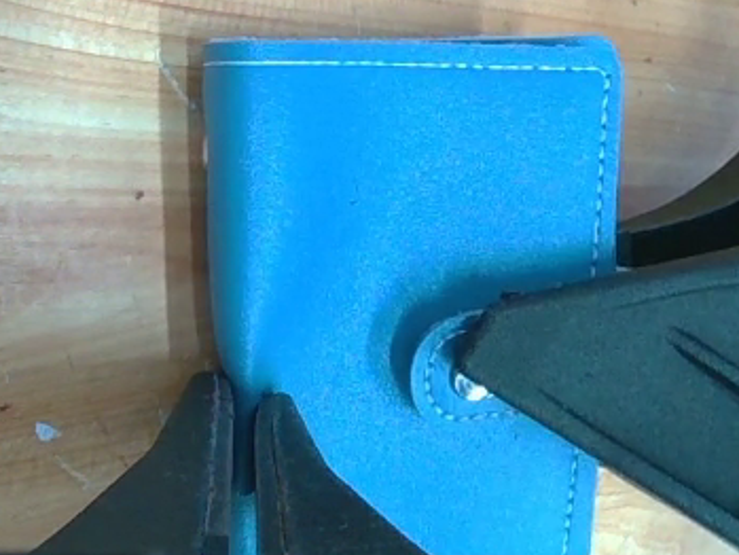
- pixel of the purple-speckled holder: not in frame
- range the surface at (532, 164) to the surface at (111, 316) (mm): 71
- distance from the surface at (136, 545) to the surface at (109, 342) (mm): 59
- the card holder at pixel (422, 246) depth estimate (mm): 145
